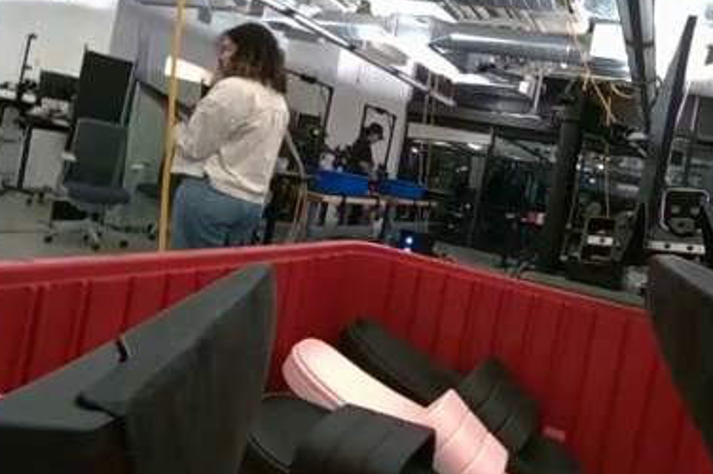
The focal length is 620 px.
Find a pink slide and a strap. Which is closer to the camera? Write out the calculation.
Pink slide: pixel (325, 376), depth ≈ 49.4 cm
Strap: pixel (493, 393), depth ≈ 56.8 cm
Compare the depths: 49.4 < 56.8
Closer to the camera: pink slide
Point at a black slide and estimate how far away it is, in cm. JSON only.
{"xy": [543, 467], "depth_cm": 52.9}
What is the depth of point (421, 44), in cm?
608.2
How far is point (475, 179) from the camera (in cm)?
599.8
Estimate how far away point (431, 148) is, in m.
6.10
